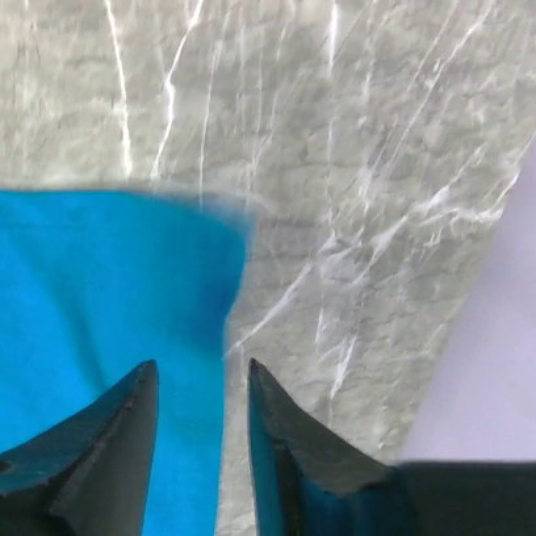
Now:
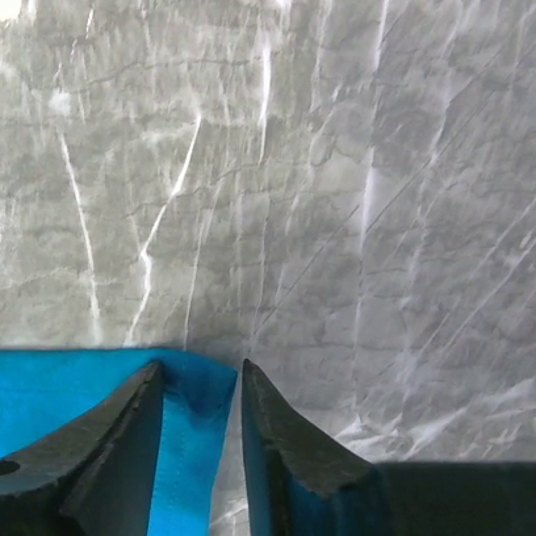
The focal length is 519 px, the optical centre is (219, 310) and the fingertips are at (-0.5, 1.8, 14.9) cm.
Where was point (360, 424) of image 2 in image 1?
[335, 239]
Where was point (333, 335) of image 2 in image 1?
[313, 155]
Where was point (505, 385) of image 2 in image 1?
[430, 193]
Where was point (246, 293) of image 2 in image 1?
[248, 119]
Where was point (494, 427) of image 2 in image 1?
[426, 232]
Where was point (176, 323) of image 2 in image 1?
[194, 151]
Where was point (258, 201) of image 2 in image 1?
[256, 32]
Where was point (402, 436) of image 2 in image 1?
[365, 247]
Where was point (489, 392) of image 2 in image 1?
[421, 199]
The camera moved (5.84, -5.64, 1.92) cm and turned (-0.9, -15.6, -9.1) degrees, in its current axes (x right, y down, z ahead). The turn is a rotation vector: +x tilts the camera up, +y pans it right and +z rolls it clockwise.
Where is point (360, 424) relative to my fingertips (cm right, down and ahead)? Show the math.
Same point in image 1: (335, 239)
Lens distortion: small
With the camera's turn undone = (335, 239) rotated by (0.9, 15.6, 9.1) degrees = (509, 256)
Shift in y = 256 - 424 = -168 px
Pixels from centre = 256 - 310 = -54 px
Depth = (focal length * move down - pixels from centre * move ahead) / shift = (519 * (-5.64) - (-54) * 1.92) / (-168) = (-2927.16 - (-103.68)) / (-168) = -2823.48 / (-168) = 16.8 cm
Right of the camera = (x - centre x) * depth / focal length = (360 - 219) * 16.8 / 519 = 4.6 cm
Down from the camera = (y - centre y) * depth / focal length = (424 - 310) * 16.8 / 519 = 3.7 cm
From the fingertips = (right, down, depth) - fingertips = (4.6, 3.7, 16.8) - (-0.5, 1.8, 14.9) = (5.1, 1.9, 1.9) cm
Would the fingertips close on that exact spot? no
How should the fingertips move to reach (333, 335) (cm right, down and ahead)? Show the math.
Same point in image 1: (313, 155)
Lens distortion: small
With the camera's turn undone = (313, 155) rotated by (0.9, 15.6, 9.1) degrees = (499, 161)
Shift in y = 161 - 335 = -174 px
Pixels from centre = 161 - 310 = -149 px
Depth = (focal length * move down - pixels from centre * move ahead) / shift = (519 * (-5.64) - (-149) * 1.92) / (-174) = (-2927.16 - (-286.08)) / (-174) = -2641.08 / (-174) = 15.2 cm
Right of the camera = (x - centre x) * depth / focal length = (333 - 219) * 15.2 / 519 = 3.3 cm
Down from the camera = (y - centre y) * depth / focal length = (335 - 310) * 15.2 / 519 = 0.7 cm
From the fingertips = (right, down, depth) - fingertips = (3.3, 0.7, 15.2) - (-0.5, 1.8, 14.9) = (3.8, -1.1, 0.3) cm
Would the fingertips close on that exact spot? maybe
